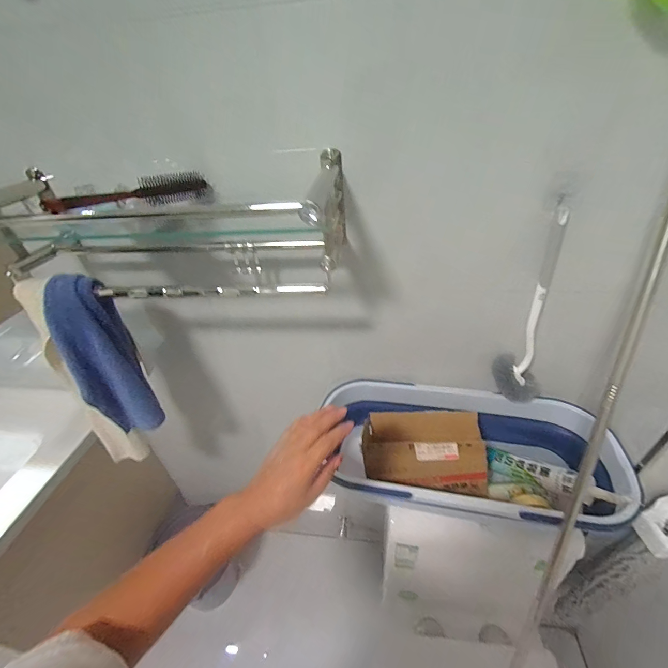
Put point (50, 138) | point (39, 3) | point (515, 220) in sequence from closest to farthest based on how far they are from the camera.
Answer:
point (39, 3), point (50, 138), point (515, 220)

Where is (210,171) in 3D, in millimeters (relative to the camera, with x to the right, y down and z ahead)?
(-193, -254, 514)

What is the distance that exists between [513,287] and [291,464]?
0.585 meters

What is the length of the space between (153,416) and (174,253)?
316 millimetres

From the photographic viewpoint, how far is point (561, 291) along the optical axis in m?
0.658

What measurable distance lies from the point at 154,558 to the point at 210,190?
501 millimetres

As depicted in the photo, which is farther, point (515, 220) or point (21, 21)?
point (515, 220)

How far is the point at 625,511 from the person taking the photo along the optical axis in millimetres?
497

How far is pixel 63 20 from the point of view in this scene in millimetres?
480

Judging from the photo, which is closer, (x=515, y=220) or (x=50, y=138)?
(x=50, y=138)

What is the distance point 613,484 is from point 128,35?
1156 mm

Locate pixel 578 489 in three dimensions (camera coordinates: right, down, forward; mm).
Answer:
(345, 220, 463)

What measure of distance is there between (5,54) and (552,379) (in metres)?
1.024

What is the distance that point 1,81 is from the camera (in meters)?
0.390

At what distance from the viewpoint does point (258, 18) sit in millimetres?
471

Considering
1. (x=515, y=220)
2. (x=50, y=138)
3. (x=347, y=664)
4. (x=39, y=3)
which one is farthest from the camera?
(x=347, y=664)

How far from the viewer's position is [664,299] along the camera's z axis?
0.532m

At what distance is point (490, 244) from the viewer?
0.683 metres

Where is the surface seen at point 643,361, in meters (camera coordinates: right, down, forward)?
(0.535, 0.047, 0.566)

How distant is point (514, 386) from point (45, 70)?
3.083 ft

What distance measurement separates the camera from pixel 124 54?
1.892 feet

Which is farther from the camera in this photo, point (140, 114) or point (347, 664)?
point (347, 664)

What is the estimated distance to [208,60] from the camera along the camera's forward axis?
45.6 cm
